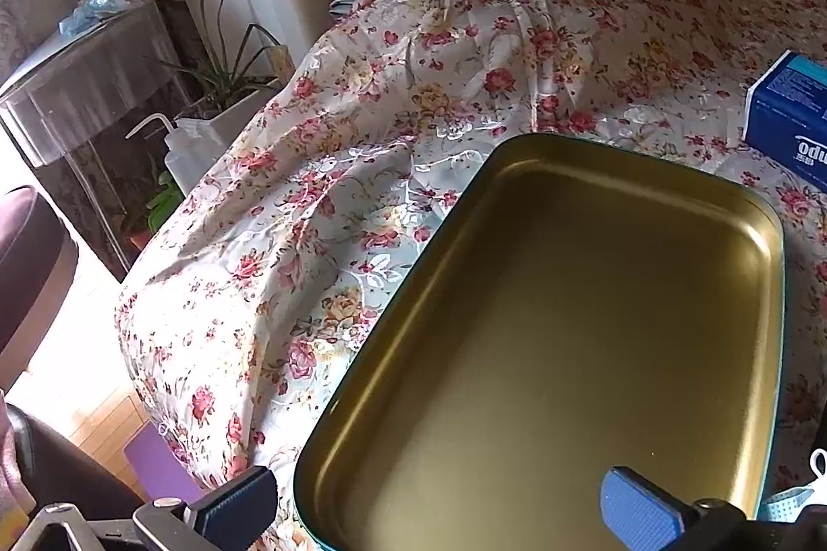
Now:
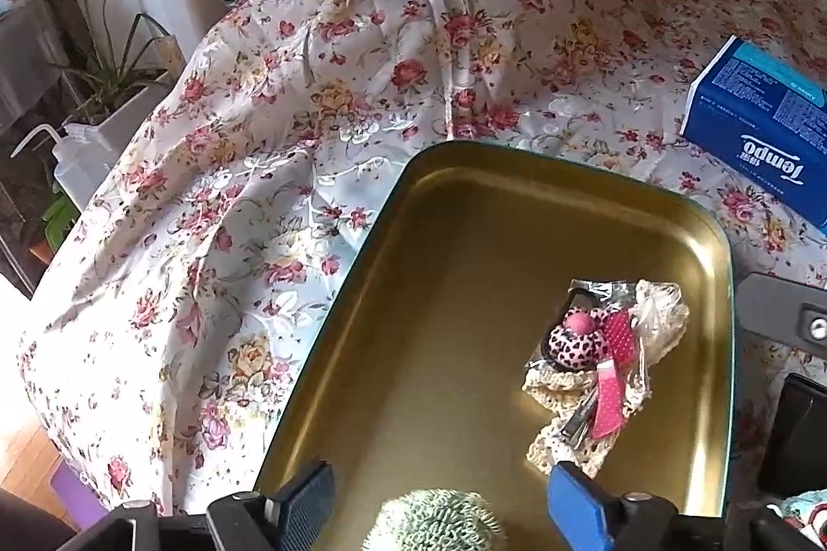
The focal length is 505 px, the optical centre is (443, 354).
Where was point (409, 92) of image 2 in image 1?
[499, 97]
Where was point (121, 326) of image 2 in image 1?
[223, 278]
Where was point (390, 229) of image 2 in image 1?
[475, 208]
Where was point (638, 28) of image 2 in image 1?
[707, 50]
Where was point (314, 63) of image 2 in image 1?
[415, 67]
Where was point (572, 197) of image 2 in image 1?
[641, 188]
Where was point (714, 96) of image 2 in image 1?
[769, 100]
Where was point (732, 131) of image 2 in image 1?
[787, 133]
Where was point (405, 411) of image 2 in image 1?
[480, 354]
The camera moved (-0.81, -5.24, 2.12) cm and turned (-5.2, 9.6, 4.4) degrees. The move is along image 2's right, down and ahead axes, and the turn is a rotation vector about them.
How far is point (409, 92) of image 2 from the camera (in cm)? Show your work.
Same point in image 1: (499, 97)
Lens distortion: too large to triangulate
Estimated depth: about 33.5 cm
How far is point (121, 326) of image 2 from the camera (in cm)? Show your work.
Same point in image 1: (223, 278)
Lens distortion: too large to triangulate
Estimated depth: about 28.7 cm
